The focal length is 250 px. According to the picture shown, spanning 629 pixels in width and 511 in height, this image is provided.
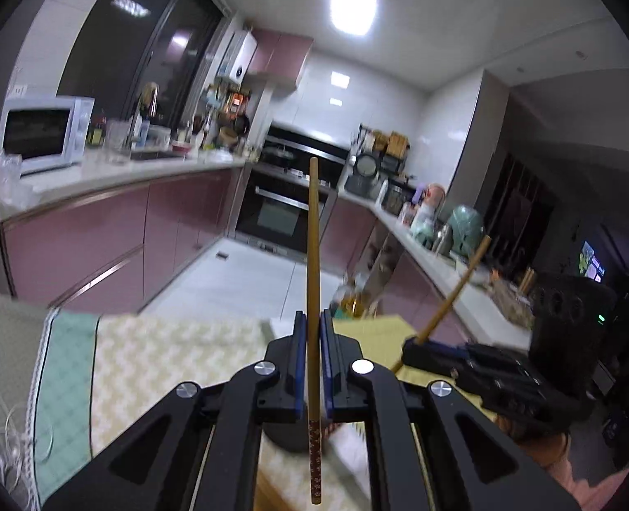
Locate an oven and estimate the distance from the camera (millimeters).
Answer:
(279, 214), 2380 millimeters

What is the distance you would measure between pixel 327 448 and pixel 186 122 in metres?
2.399

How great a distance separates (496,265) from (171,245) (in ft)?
10.732

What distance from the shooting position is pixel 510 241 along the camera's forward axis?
111.00 inches

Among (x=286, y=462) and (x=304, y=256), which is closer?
(x=286, y=462)

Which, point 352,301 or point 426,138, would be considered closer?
point 352,301

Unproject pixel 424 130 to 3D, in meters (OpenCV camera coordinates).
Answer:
(1.178, -1.327, 2.285)

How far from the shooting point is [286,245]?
2.492 meters

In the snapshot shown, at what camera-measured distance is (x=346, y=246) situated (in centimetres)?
245.0

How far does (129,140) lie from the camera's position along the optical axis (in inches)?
43.47

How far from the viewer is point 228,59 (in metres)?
1.734

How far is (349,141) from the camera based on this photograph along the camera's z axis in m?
2.595

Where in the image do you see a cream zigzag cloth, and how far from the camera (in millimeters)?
[164,358], 290 millimeters

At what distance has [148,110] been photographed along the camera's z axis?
1007 millimetres

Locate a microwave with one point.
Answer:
(44, 131)

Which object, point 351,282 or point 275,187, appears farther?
point 275,187

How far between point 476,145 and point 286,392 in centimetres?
196.5

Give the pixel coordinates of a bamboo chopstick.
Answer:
(313, 242)

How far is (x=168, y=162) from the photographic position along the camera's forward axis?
108.8 cm

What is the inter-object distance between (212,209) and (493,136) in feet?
7.300

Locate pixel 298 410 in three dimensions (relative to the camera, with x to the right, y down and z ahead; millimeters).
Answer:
(-5, 47, 68)
